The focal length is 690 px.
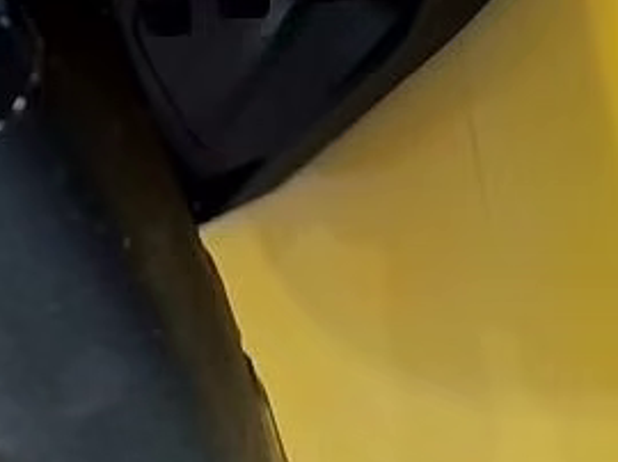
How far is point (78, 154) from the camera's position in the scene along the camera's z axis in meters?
0.059

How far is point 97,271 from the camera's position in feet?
0.201

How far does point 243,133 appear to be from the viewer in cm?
13.3

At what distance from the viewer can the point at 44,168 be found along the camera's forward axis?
0.180 feet

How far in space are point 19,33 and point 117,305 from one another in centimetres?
2.7

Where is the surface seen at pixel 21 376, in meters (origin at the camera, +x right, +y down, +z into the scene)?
(-0.027, 0.014, 0.062)

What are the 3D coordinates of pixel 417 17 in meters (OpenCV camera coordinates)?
(0.019, -0.039, 0.128)

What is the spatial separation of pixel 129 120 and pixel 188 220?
0.016 m

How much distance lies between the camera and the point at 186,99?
0.125 metres

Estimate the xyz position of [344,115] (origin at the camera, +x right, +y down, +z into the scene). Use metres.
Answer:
(0.007, -0.023, 0.138)

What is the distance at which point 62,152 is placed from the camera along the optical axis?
5.7cm

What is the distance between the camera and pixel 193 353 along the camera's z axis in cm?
7.6

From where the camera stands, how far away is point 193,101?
126 millimetres

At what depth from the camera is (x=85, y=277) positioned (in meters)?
0.061
